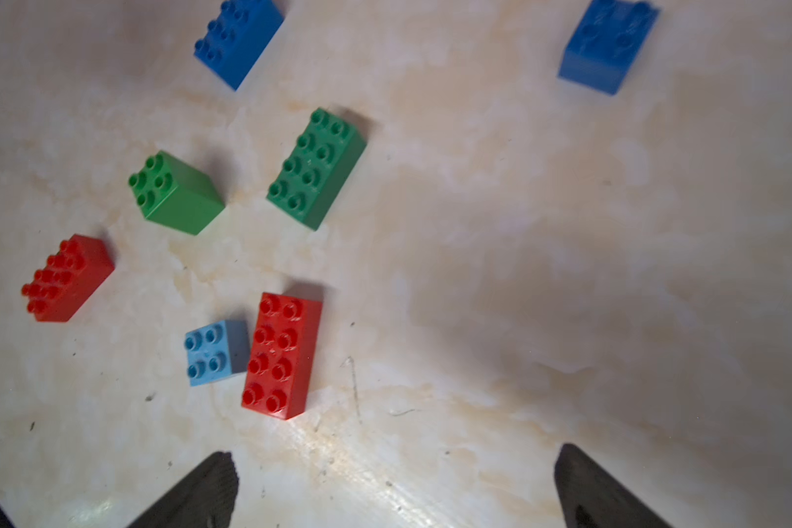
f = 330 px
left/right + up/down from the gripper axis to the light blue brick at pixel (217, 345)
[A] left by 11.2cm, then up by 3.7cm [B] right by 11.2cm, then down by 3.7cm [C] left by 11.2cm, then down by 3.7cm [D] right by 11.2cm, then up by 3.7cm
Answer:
[C] left by 11.2cm, then down by 3.7cm
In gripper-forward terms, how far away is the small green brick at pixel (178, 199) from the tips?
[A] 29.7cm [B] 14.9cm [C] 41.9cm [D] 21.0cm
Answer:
[B] 14.9cm
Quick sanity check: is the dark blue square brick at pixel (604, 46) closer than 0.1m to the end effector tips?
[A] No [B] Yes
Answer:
[A] No
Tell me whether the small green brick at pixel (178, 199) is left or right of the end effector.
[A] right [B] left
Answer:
[B] left
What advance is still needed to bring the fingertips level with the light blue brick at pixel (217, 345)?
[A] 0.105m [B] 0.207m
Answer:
[A] 0.105m
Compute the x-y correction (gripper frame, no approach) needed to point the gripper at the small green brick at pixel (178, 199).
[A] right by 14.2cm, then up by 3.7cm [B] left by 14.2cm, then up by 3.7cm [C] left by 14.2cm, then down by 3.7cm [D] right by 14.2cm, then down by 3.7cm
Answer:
[B] left by 14.2cm, then up by 3.7cm
